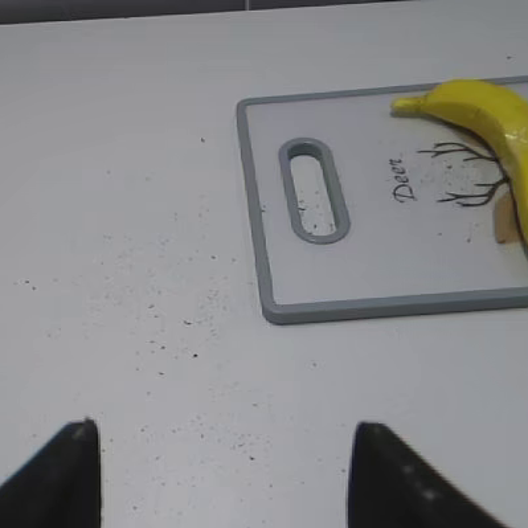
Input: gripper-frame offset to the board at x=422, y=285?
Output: right by 129 mm, down by 64 mm and forward by 288 mm
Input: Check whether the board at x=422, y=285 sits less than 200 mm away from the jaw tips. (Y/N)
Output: N
